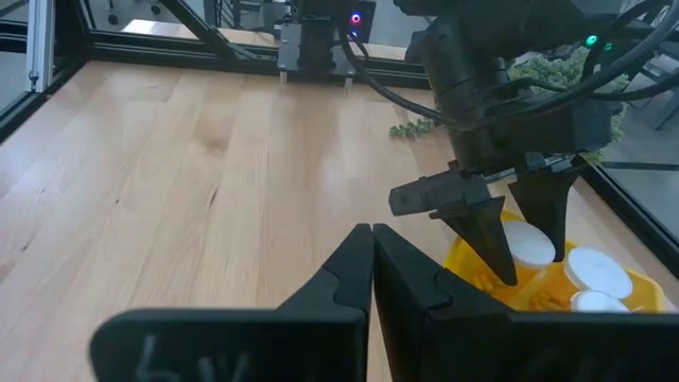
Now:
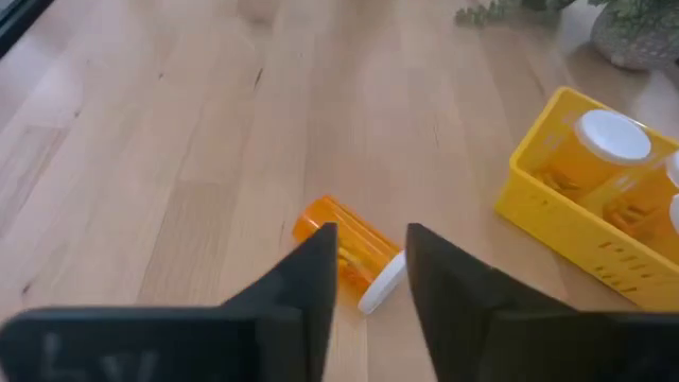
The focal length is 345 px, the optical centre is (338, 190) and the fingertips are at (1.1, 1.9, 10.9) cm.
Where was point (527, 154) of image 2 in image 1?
[460, 263]
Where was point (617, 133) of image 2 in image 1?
[530, 240]
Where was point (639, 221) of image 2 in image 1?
[557, 309]
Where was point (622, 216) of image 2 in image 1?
[543, 307]
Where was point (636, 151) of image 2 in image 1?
[544, 255]
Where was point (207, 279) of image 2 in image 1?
out of view
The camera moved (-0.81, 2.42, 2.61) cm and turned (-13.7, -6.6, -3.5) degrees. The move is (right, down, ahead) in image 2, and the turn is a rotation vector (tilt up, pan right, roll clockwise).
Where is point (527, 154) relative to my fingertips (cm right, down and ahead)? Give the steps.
Same point in image 1: (460, 263)
Lens distortion: small
Without the rotation = (460, 263) rotated by (13.7, 6.6, 3.5) degrees = (501, 190)
Shift in y = 190 - 154 = 36 px
Pixels from centre = 190 - 190 = 0 px
Depth = (focal length · move down - pixels from centre · move ahead) / shift = (345 · 2.42 - 0 · 2.61) / 36 = (834.9 - 0) / 36 = 834.9 / 36 = 23.2 cm
Right of the camera = (x - centre x) · depth / focal length = (527 - 338) · 23.2 / 345 = 12.7 cm
Down from the camera = (y - centre y) · depth / focal length = (154 - 190) · 23.2 / 345 = -2.4 cm
From the fingertips = (right, down, depth) - fingertips = (12.7, -2.4, 23.2) - (1.1, 1.9, 10.9) = (11.6, -4.3, 12.3) cm
Between the fingers? no
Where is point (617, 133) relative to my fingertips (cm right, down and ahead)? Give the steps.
Same point in image 1: (530, 240)
Lens distortion: small
Without the rotation = (530, 240) rotated by (13.7, 6.6, 3.5) degrees = (582, 171)
Shift in y = 171 - 133 = 38 px
Pixels from centre = 171 - 190 = -19 px
Depth = (focal length · move down - pixels from centre · move ahead) / shift = (345 · 2.42 - (-19) · 2.61) / 38 = (834.9 - (-49.59)) / 38 = 884.49 / 38 = 23.3 cm
Right of the camera ≈ 19.1 cm
Down from the camera ≈ -3.9 cm
From the fingertips = (right, down, depth) - fingertips = (19.1, -3.9, 23.3) - (1.1, 1.9, 10.9) = (18.0, -5.8, 12.4) cm
Between the fingers? no
